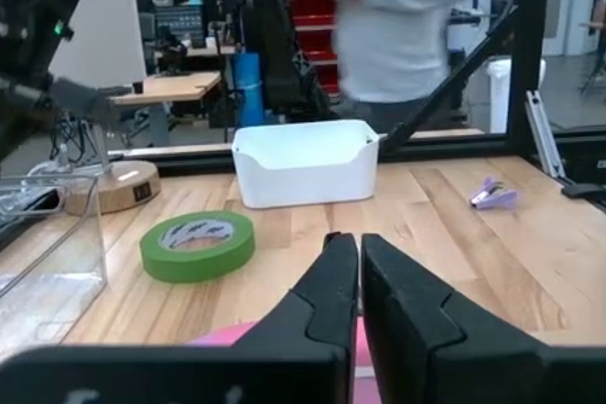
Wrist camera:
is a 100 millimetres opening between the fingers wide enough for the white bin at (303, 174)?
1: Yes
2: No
2
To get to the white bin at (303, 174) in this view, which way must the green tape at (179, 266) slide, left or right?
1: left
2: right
2
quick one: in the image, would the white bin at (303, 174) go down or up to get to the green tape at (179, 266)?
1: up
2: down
2
